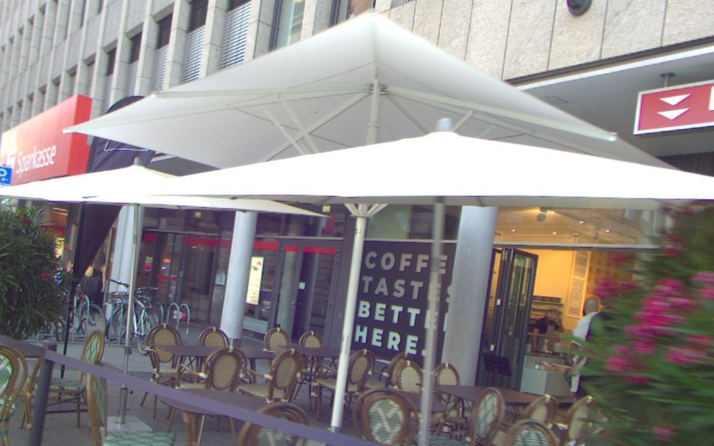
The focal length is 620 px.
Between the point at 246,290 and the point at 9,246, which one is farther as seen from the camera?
the point at 246,290

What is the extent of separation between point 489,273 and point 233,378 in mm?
3516

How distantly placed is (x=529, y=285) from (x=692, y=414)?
9.76 meters

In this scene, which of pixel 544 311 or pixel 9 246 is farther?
pixel 544 311

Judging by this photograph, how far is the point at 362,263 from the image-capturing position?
5.32 metres

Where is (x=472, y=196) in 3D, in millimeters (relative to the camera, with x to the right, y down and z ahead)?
(341, -72, 1986)

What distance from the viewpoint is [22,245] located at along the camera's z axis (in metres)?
5.20

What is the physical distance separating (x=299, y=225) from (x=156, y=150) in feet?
41.1

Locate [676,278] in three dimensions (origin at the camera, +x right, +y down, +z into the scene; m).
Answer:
(1.02, 0.18, 2.20)

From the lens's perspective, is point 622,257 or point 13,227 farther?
point 13,227

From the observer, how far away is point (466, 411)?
6065 millimetres

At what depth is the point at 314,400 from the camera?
7.66 m

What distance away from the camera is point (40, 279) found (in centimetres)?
523

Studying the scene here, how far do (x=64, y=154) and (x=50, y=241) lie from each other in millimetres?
10920

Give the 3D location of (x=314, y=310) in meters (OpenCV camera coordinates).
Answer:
(-1.65, 3.18, 23.27)

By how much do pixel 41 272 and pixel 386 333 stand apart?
315 inches

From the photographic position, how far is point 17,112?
25.3m

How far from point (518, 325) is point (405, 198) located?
383 inches

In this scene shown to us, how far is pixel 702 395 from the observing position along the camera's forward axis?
171 cm

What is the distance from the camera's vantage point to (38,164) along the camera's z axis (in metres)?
17.1

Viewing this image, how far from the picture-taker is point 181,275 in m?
18.4

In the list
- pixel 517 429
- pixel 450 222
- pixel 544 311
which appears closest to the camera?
pixel 450 222

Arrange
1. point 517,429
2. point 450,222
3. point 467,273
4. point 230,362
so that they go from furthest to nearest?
point 467,273
point 230,362
point 517,429
point 450,222
